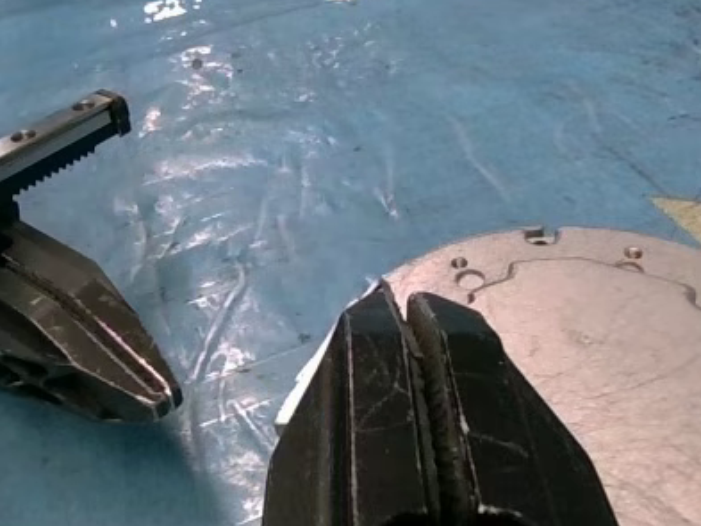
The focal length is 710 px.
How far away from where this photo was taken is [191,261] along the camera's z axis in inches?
8.11

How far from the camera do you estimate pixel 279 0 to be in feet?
1.114

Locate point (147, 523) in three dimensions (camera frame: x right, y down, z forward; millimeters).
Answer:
(-43, 55, 147)

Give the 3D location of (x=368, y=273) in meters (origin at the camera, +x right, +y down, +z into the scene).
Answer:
(0.005, 0.003, 0.195)

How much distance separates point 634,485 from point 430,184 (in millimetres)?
129

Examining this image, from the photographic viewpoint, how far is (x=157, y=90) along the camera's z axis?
28.7cm

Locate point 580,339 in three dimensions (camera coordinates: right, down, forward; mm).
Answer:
(38, 13, 118)

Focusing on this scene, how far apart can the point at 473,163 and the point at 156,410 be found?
5.21 inches

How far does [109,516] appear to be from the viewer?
149 millimetres

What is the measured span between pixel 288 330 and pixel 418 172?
0.073 meters

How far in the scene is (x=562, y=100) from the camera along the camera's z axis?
9.62 inches

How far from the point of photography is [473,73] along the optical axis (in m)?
0.265

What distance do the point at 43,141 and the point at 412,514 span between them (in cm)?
15.2

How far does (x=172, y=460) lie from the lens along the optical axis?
0.157m

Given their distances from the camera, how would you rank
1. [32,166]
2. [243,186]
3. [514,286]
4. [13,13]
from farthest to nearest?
[13,13], [243,186], [32,166], [514,286]

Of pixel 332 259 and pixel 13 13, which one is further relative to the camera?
pixel 13 13

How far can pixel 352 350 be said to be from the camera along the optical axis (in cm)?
7.9

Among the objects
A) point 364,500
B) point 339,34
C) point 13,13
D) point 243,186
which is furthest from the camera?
point 13,13

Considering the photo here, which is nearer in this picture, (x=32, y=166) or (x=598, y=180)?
(x=32, y=166)

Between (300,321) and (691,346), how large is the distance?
9.7cm

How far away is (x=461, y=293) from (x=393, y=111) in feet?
0.423

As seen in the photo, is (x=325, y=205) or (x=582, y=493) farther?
(x=325, y=205)

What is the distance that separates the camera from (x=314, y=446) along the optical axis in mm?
70
